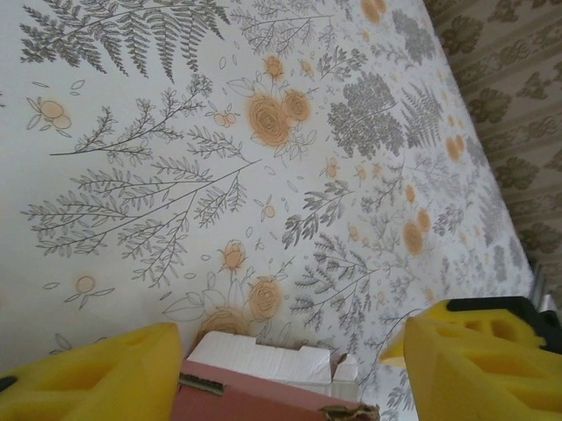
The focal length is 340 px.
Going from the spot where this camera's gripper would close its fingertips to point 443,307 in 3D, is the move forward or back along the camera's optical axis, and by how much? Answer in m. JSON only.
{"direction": "forward", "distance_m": 0.073}

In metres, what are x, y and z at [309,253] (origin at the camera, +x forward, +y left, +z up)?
(0.280, -0.021, -0.035)

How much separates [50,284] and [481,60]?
0.728 meters

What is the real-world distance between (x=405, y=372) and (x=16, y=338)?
1.021 feet

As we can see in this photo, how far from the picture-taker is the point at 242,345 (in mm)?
215

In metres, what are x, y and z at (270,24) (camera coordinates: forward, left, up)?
(0.313, 0.013, 0.171)

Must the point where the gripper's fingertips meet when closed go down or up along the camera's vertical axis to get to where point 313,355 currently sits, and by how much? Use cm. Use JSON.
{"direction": "down", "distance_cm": 7.1}

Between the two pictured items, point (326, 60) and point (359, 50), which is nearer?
point (326, 60)

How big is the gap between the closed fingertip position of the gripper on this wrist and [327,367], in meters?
0.183

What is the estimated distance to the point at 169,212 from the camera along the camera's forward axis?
211 mm

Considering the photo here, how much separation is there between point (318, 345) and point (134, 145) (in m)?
0.195

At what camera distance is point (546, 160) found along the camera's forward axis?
2.008 ft

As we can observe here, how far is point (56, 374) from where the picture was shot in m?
0.068

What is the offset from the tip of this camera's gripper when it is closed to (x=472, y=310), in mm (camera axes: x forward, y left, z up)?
(71, -90, -14)

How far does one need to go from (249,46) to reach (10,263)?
0.762 ft

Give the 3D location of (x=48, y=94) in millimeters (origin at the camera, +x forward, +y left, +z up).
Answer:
(182, 126, 63)

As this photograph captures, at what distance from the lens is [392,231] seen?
36.7cm

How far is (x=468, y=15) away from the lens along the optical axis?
607 millimetres

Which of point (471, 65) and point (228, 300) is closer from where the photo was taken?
point (228, 300)

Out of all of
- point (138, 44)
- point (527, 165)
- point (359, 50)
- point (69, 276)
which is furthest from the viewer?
point (527, 165)

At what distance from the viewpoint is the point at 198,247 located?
0.218 m

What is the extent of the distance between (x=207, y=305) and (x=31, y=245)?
9.9cm

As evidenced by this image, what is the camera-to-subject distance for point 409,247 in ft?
1.255

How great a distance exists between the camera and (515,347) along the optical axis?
0.071m

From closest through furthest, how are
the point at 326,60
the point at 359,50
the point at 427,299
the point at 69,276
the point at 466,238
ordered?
the point at 69,276 < the point at 326,60 < the point at 427,299 < the point at 359,50 < the point at 466,238

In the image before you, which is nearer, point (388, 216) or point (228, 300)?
point (228, 300)

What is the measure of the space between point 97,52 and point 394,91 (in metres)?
0.357
